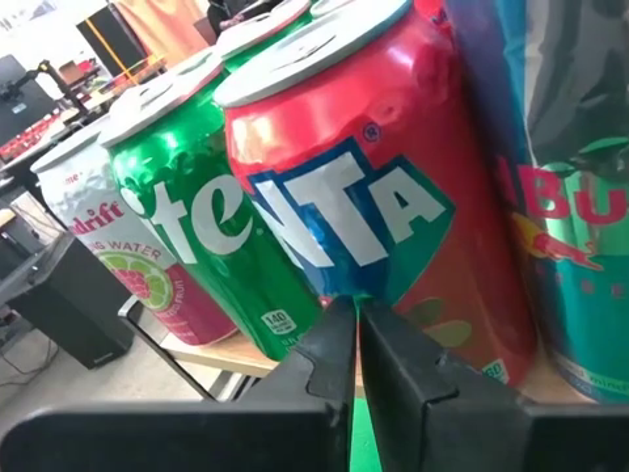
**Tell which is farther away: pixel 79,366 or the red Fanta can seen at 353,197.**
Pixel 79,366 is the more distant one.

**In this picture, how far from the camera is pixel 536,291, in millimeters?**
The depth is 115 mm.

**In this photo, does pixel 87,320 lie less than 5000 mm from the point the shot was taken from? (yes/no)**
yes

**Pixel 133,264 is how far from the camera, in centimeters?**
Looks like 19.6 cm.

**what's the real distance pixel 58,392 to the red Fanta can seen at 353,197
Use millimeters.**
I'd say 2622 mm.

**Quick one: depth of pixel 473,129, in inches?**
Around 3.7 in.

